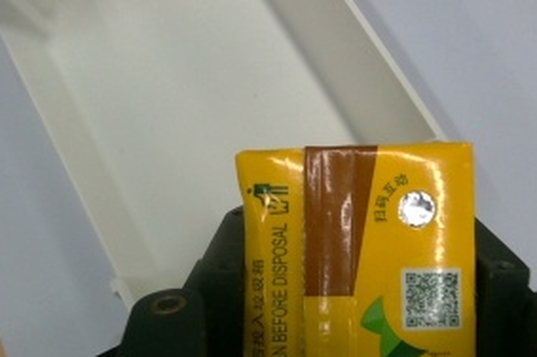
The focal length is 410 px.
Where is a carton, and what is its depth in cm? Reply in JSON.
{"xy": [359, 278], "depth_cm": 7.6}
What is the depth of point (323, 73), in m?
0.316
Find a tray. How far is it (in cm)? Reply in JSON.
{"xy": [80, 147], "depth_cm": 29.3}
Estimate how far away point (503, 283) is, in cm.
7.5
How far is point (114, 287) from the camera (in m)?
0.208
